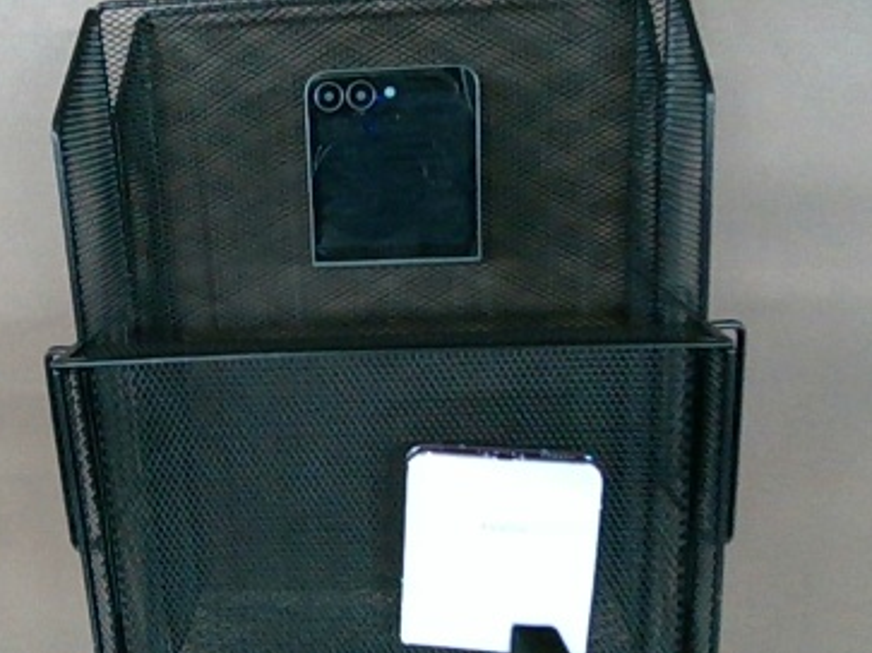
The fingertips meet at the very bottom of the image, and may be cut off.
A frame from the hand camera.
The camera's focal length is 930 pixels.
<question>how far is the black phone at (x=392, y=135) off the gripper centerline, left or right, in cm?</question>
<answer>Right by 4.9 cm</answer>
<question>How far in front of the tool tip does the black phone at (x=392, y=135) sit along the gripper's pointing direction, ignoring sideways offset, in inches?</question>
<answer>Roughly 9.3 in</answer>
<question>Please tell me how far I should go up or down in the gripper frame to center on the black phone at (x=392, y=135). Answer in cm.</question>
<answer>Up by 10.5 cm</answer>
